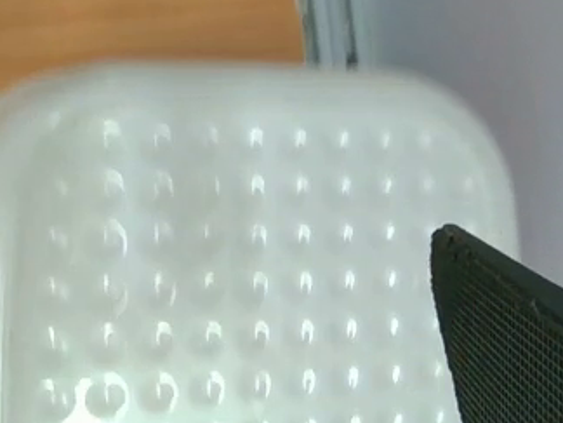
Need depth of the translucent tub seen at (218, 251) from the camera. Report lengths in centimetres. Tell me briefly. It's roughly 27.8 cm from the lens.
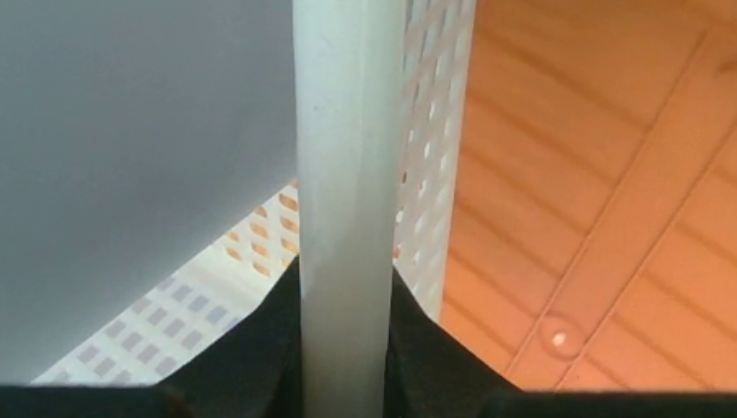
Need depth of pixel (373, 274) from the camera. Report lengths in centimetres. Tell me briefly. It's roughly 9.4 cm from the lens.
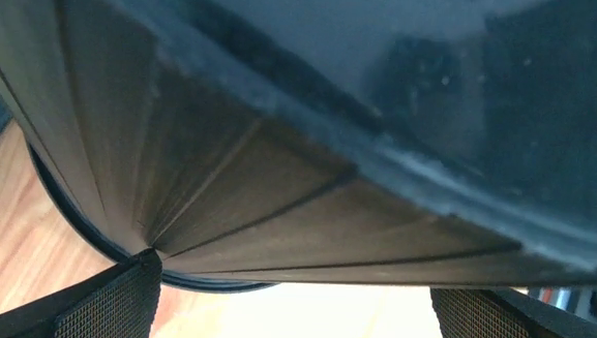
Need depth of pixel (232, 328) from the camera. Report lengths in centimetres. Tell me briefly. It's roughly 28.6 cm from the lens.
